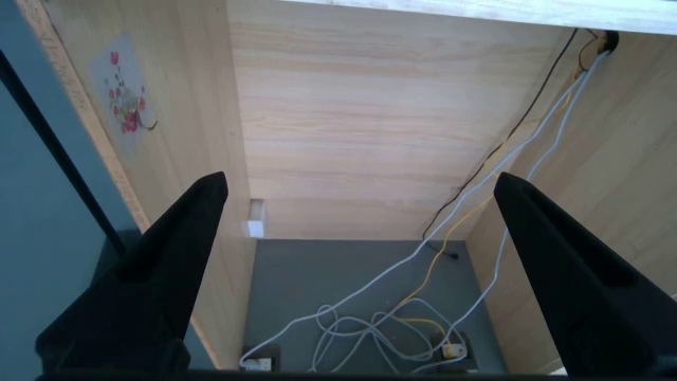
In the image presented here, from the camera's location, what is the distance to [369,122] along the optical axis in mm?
834

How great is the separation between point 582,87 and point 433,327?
69.5 centimetres

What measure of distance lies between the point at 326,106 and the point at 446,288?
66.4 cm

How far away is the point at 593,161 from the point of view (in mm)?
741

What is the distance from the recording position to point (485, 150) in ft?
3.053

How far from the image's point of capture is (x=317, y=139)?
85.5 cm

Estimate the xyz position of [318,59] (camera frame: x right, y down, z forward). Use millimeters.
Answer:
(-39, -284, 711)

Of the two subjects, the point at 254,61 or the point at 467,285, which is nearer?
the point at 254,61

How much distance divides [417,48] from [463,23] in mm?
95

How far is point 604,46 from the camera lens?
0.716m

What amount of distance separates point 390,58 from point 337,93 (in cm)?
12.9

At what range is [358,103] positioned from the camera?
2.604 ft

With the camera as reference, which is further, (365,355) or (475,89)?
(365,355)

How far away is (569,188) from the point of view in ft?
2.623

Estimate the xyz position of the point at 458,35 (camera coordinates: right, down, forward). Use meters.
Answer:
(0.232, -0.329, 0.703)

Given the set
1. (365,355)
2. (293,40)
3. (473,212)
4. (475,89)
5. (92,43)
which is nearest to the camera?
(92,43)

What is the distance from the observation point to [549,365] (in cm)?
86.4

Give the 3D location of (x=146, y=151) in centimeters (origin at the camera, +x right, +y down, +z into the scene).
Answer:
(-17.7, -4.9, 33.5)

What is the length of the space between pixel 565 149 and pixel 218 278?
30.52 inches

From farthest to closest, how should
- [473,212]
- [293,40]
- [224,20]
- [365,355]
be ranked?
[473,212]
[365,355]
[293,40]
[224,20]

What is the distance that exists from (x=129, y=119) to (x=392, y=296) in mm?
904

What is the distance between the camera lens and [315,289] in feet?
3.446
